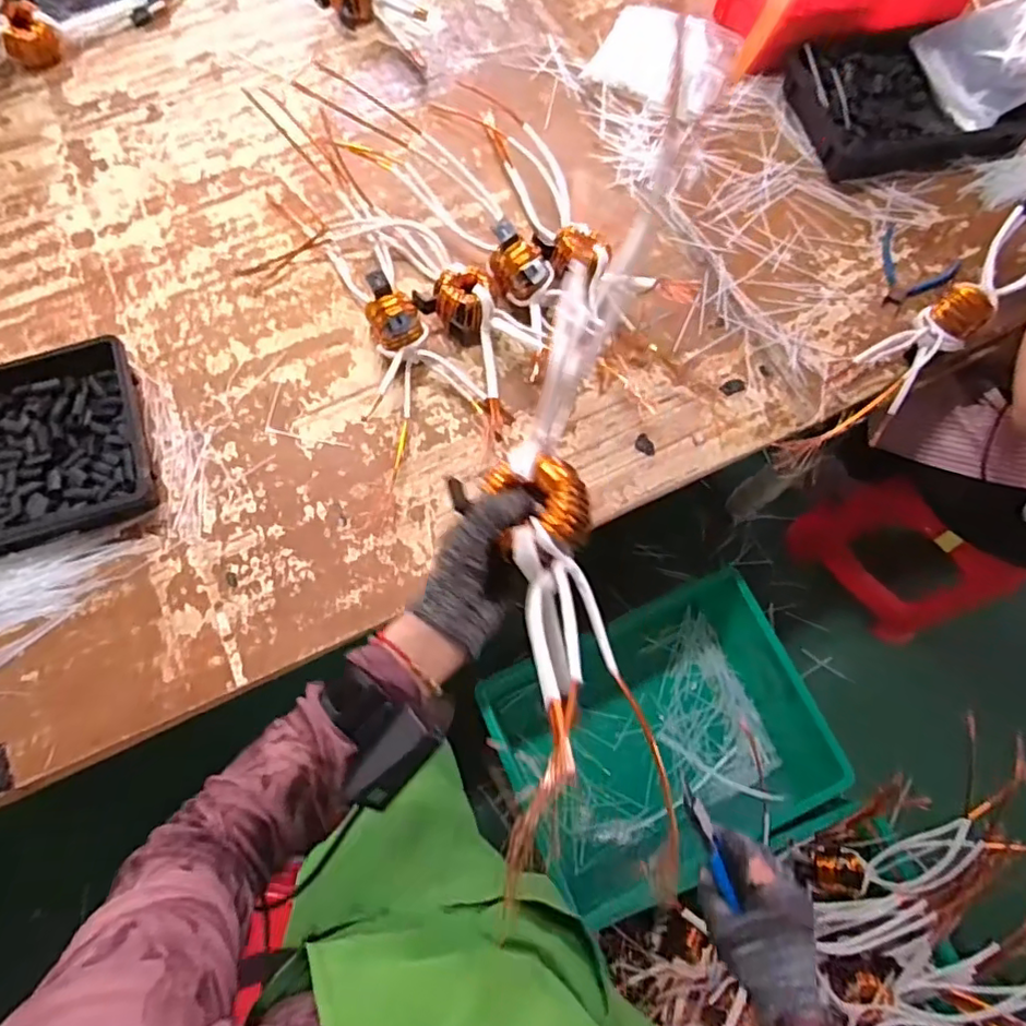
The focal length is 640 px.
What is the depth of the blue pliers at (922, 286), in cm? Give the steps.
Edge pixels: (893, 225), (893, 305)
Actual size parallel to the image plane ≈ 12.3 cm
Size in the image = 305 − 225 = 80 px
Depth = focal length × actual size / size in the image = 640 × 12.3 / 80 = 98.4 cm
